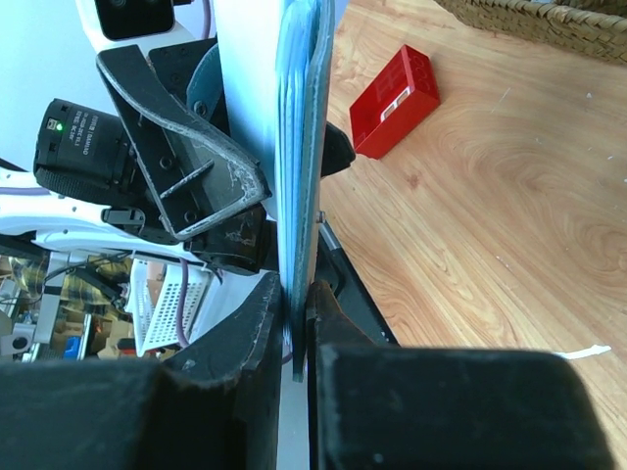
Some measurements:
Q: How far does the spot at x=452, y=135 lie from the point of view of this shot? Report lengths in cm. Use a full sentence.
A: The distance from the camera to the spot at x=452, y=135 is 37.0 cm.
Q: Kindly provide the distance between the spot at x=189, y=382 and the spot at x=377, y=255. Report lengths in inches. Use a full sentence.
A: A straight line from the spot at x=189, y=382 to the spot at x=377, y=255 would be 15.4 in long.
